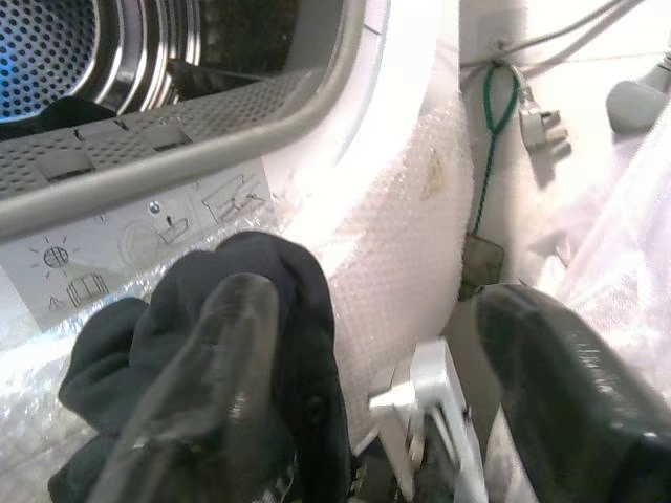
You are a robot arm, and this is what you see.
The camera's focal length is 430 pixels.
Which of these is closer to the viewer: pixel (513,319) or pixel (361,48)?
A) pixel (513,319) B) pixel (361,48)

A

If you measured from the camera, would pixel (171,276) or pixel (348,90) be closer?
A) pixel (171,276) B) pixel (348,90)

A

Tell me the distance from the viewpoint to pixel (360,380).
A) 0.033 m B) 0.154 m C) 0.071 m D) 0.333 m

D

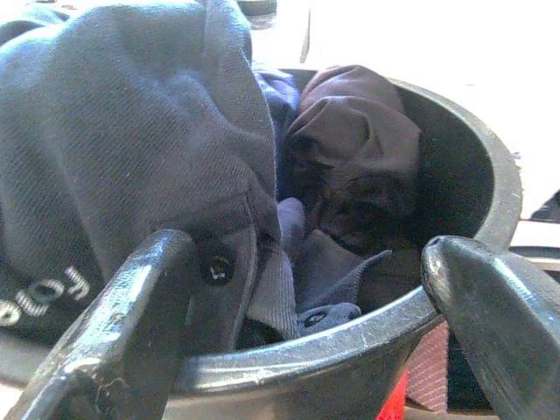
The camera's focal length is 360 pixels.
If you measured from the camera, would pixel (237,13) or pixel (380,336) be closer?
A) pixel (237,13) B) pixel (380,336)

B

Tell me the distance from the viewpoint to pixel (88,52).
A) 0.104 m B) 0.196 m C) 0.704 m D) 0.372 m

A

